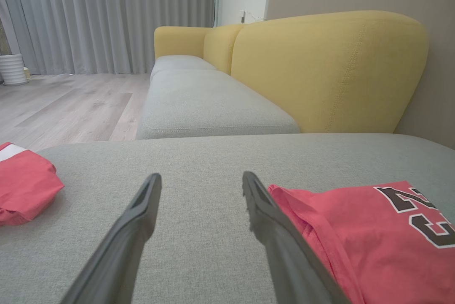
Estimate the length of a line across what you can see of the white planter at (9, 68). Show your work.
Real size ≈ 30.7 cm
Endpoints: (0, 72), (23, 63)
Size in pixels = √((23 − 0)² + (72 − 63)²) = 25 px
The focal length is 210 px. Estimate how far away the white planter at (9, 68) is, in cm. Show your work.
Distance from the camera = focal length × real size ÷ size in pixels = 210 × 30.7 ÷ 25 = 257.9 cm
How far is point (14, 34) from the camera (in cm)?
293.5
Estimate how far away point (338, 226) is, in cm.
21.5
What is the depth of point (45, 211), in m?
0.272
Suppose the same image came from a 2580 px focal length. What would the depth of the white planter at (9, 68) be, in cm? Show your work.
Distance from the camera = focal length × real size ÷ size in pixels = 2580 × 30.7 ÷ 25 = 3168.2 cm
